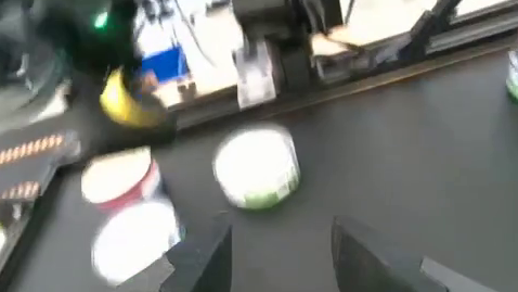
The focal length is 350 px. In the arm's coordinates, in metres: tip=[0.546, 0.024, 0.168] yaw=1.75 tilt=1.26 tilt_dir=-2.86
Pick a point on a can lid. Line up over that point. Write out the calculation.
Can lid: pixel (117, 172)
Spot straight below the gripper: below the image
Gap right in the image ≈ -0.190 m
Gap up in the image ≈ 0.219 m
Image right, in the arm's axes = (cos(yaw), sin(yaw)) = (cos(1.75), sin(1.75)) = (-0.178, 0.984)
Image up, in the arm's axes = (-sin(yaw), cos(yaw)) = (-0.984, -0.178)
Move = gap right × image right + gap up × image up = -0.190 × (-0.178, 0.984) + 0.219 × (-0.984, -0.178) = (-0.182, -0.226) m
Goal = tip + move = (0.546, 0.024) + (-0.182, -0.226) = (0.364, -0.202) m
Length of the move = √((-0.182)² + (-0.226)²) = 0.290 m
Lined up already (within 0.02 m)? 0.290 ≥ 0.02, so no
